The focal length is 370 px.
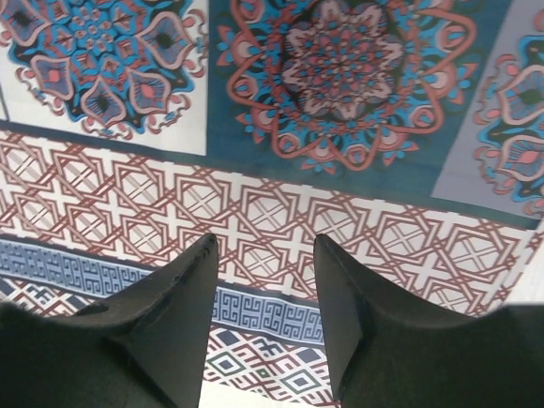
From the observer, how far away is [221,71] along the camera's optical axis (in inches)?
6.57

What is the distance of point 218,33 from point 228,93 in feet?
0.09

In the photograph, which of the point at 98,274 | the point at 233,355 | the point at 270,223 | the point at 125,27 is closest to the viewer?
the point at 125,27

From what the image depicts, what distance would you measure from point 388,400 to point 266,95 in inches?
5.37

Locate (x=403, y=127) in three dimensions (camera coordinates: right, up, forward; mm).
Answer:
(60, 35, 167)

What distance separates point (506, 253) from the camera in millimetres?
194

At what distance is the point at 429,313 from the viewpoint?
0.07 meters

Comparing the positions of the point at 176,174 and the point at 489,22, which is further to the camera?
the point at 176,174

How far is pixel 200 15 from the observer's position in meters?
0.15

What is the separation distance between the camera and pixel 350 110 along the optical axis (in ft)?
0.55

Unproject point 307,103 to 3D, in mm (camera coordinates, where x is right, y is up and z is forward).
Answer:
(16, 46, 168)

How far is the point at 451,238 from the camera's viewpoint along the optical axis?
19.5cm

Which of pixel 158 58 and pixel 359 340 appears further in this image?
pixel 158 58

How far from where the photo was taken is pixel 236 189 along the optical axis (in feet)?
0.66

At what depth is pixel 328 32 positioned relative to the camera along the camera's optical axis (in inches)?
5.90

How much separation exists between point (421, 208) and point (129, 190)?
6.44 inches

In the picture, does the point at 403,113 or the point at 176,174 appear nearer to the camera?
the point at 403,113

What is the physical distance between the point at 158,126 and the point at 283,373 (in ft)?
0.70

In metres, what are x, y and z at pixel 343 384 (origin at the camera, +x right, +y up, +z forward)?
(0.018, -0.046, 0.094)

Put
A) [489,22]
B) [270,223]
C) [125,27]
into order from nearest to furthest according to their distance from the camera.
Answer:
[489,22], [125,27], [270,223]

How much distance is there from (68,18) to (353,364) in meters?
0.18

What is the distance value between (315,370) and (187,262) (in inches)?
8.34

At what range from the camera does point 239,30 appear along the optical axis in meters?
0.15
